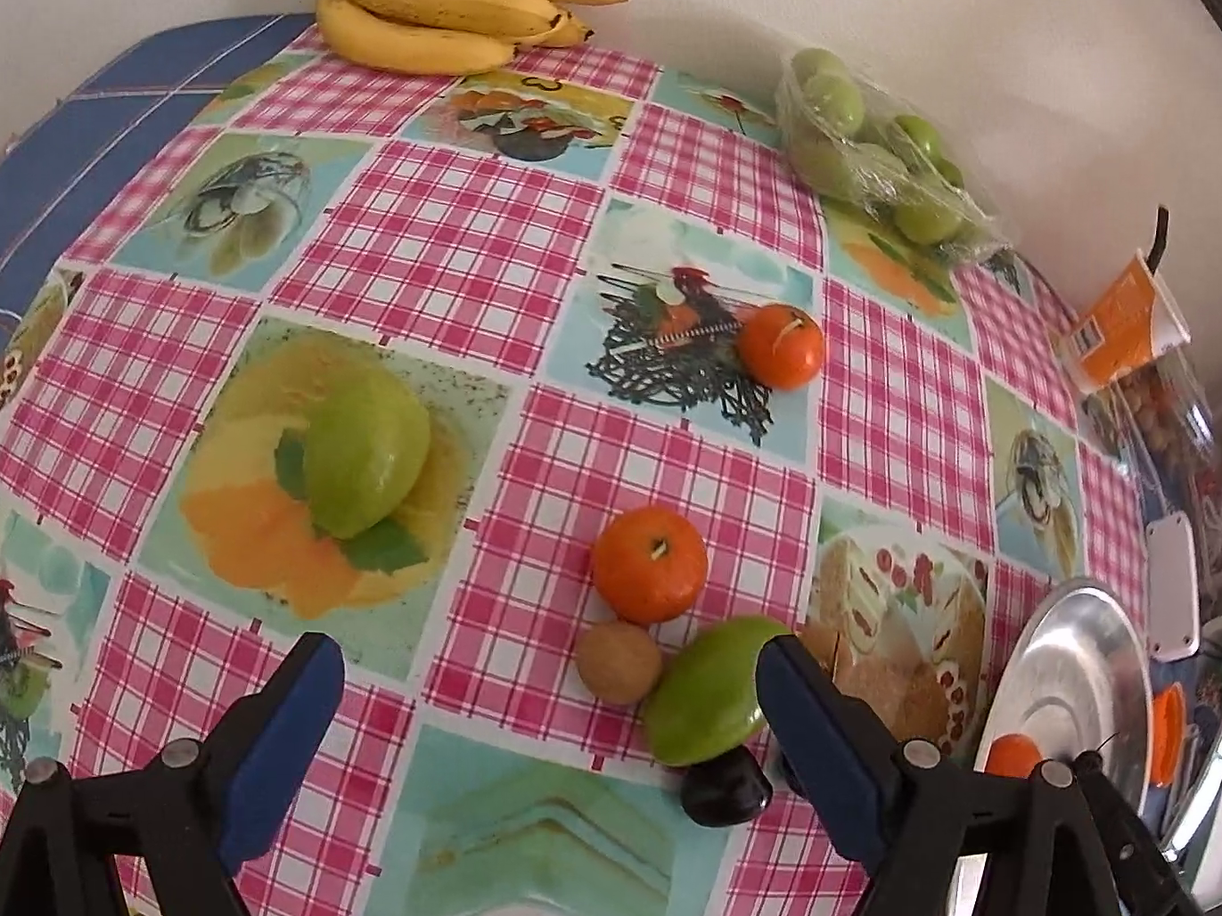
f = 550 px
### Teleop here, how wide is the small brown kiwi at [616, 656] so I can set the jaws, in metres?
About 0.026 metres

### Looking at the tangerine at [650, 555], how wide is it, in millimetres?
About 35 millimetres

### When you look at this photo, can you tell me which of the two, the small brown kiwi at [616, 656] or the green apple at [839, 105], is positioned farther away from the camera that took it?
The green apple

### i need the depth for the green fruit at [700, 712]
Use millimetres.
About 143 millimetres

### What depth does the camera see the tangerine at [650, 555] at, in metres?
About 0.158 metres

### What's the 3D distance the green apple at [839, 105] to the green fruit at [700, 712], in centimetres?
About 33.0 centimetres

